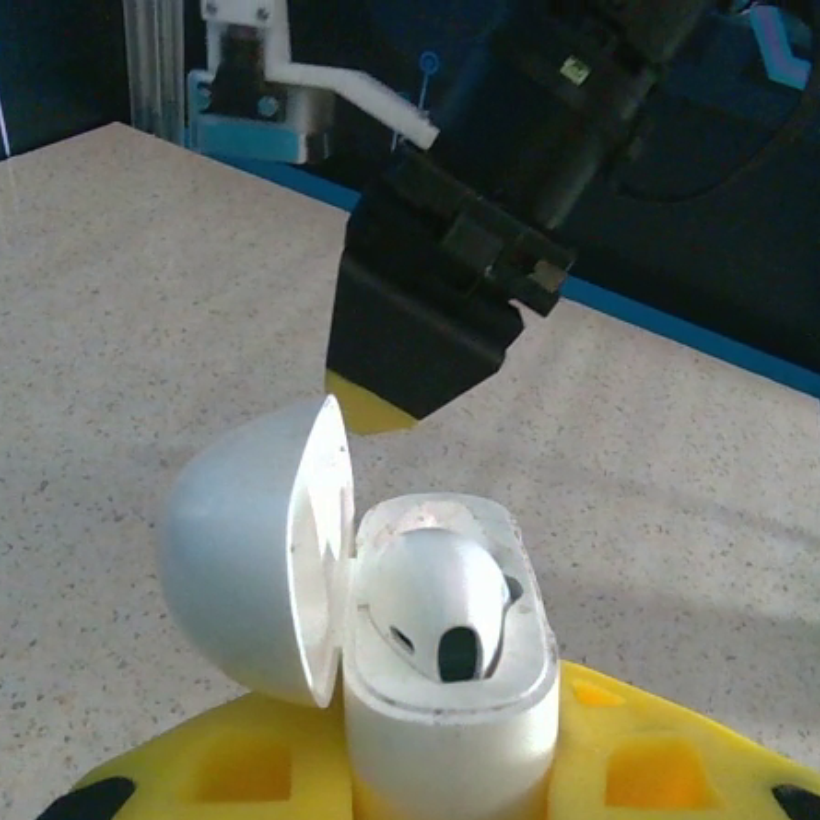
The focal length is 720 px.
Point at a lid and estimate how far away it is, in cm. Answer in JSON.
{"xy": [247, 555], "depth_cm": 5.8}
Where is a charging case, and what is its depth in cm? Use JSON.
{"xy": [450, 739], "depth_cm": 5.7}
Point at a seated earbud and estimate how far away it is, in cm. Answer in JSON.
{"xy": [437, 610], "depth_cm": 6.3}
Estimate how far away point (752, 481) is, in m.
0.494
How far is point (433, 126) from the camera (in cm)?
21.7
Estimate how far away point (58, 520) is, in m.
0.352
